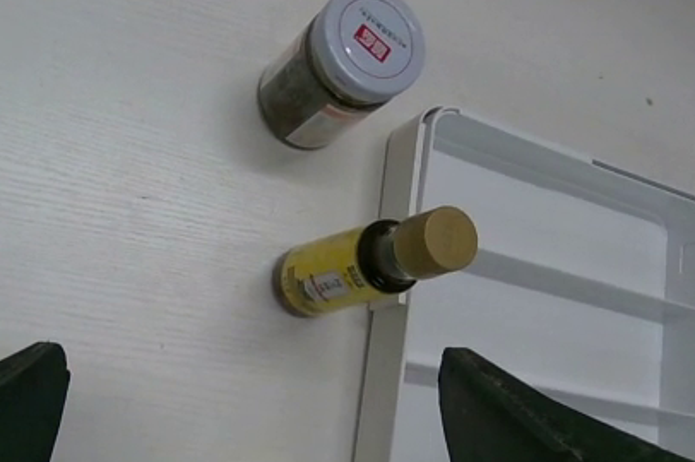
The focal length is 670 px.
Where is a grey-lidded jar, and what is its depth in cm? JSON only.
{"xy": [360, 55], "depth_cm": 34.4}
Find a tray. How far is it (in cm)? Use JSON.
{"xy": [584, 295], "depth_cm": 49.6}
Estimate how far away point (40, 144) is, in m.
0.370
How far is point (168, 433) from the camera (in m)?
0.378
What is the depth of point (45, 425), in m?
0.140
